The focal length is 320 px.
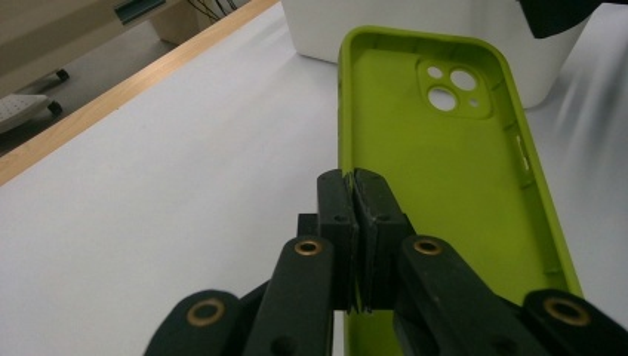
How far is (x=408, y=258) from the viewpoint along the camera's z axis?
66 mm

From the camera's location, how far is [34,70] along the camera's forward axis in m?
1.119

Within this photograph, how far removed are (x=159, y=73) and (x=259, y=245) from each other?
1.144 ft

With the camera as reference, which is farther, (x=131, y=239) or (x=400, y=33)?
(x=131, y=239)

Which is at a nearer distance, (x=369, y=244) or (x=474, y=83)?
(x=369, y=244)

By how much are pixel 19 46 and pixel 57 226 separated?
3.953ft

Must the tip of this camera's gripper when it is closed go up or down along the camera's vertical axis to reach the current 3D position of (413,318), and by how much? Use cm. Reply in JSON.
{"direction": "down", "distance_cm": 2.2}

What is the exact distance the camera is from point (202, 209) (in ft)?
0.847

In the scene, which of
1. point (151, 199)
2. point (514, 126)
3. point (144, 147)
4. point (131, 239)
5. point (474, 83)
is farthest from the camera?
point (144, 147)

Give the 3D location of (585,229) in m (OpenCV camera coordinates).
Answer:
(0.170, 0.032, 0.200)

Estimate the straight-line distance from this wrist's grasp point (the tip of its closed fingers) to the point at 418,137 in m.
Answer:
0.037

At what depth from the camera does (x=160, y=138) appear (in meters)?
0.325

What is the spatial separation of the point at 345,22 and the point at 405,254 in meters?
0.289

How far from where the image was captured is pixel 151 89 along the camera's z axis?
38.9 centimetres

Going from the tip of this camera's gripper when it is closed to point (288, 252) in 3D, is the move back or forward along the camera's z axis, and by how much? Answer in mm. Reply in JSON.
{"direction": "back", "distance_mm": 44}

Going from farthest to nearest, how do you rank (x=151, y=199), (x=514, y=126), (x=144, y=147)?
(x=144, y=147)
(x=151, y=199)
(x=514, y=126)

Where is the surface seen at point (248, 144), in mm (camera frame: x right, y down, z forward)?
(-62, -31, 299)

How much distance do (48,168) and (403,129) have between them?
0.364m

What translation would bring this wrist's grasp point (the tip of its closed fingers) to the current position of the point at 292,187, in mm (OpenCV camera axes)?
(-27, 0, 145)

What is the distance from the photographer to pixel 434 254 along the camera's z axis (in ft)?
0.220

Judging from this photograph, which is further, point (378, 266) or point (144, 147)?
point (144, 147)

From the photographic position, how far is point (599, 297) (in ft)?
0.576

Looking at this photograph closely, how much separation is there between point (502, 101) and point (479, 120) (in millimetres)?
15

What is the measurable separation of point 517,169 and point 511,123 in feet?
0.065

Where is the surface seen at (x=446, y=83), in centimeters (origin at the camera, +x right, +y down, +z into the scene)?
(5.8, -4.1, 14.0)

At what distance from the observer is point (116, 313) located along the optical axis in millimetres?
213

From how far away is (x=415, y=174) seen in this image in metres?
0.108
